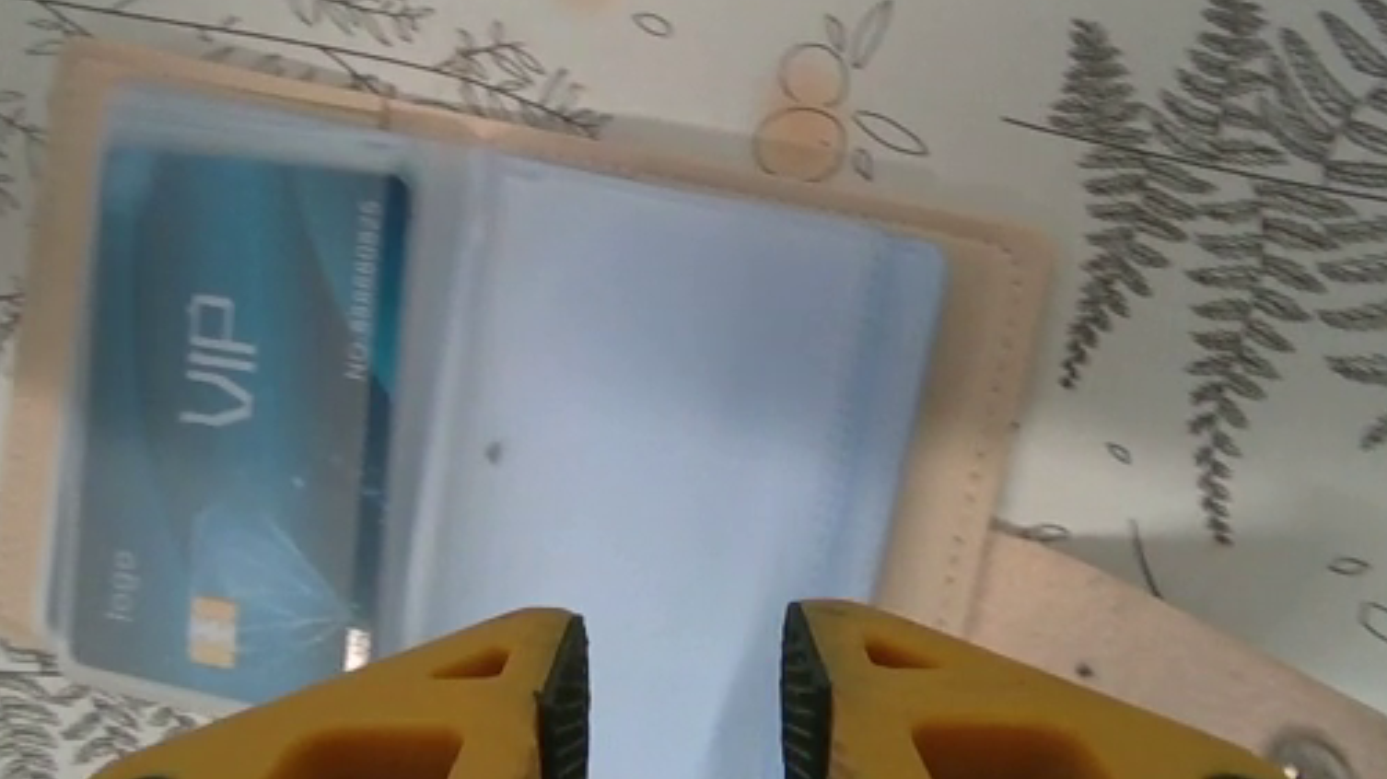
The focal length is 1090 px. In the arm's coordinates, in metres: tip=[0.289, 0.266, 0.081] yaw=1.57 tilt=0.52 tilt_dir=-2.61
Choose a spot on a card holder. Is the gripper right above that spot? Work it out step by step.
Card holder: pixel (987, 404)
Where the gripper would land: (813, 494)
Error right in the image ≈ 0.024 m
Error up in the image ≈ 0.014 m
Image right, in the arm's axes = (cos(yaw), sin(yaw)) = (cos(1.57), sin(1.57)) = (0.001, 1.000)
Image up, in the arm's axes = (-sin(yaw), cos(yaw)) = (-1.000, 0.001)
Move = error right · image right + error up · image up = 0.024 · (0.001, 1.000) + 0.014 · (-1.000, 0.001) = (-0.014, 0.024) m
Target = tip + move = (0.289, 0.266) + (-0.014, 0.024) = (0.275, 0.290) m
Length of the move = √((-0.014)² + 0.024²) = 0.028 m
Lined up (within 0.02 m)? 0.028 ≥ 0.02, so no
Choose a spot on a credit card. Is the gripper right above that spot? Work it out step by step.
Credit card: pixel (236, 404)
Where the gripper would land: (813, 494)
Error right in the image ≈ -0.091 m
Error up in the image ≈ 0.011 m
Image right, in the arm's axes = (cos(yaw), sin(yaw)) = (cos(1.57), sin(1.57)) = (0.001, 1.000)
Image up, in the arm's axes = (-sin(yaw), cos(yaw)) = (-1.000, 0.001)
Move = error right · image right + error up · image up = -0.091 · (0.001, 1.000) + 0.011 · (-1.000, 0.001) = (-0.011, -0.091) m
Target = tip + move = (0.289, 0.266) + (-0.011, -0.091) = (0.278, 0.175) m
Length of the move = √((-0.011)² + (-0.091)²) = 0.092 m
Lined up (within 0.02 m)? 0.092 ≥ 0.02, so no
